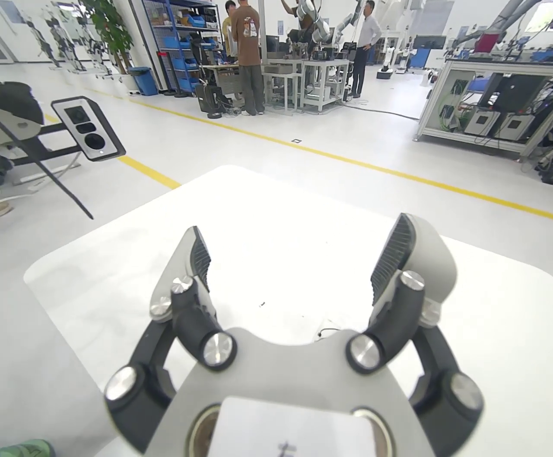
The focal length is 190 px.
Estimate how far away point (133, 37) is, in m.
3.957
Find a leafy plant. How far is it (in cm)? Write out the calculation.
Position in the image: (106, 19)
Endpoints: (101, 37), (124, 25)
Size in the image = √((124 - 101)² + (37 - 25)²) = 26 px
Physical size ≈ 50.9 cm
Depth = focal length · physical size / size in the image = 190 · 50.9 / 26 = 372.0 cm
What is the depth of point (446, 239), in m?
0.499
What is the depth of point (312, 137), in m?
2.904
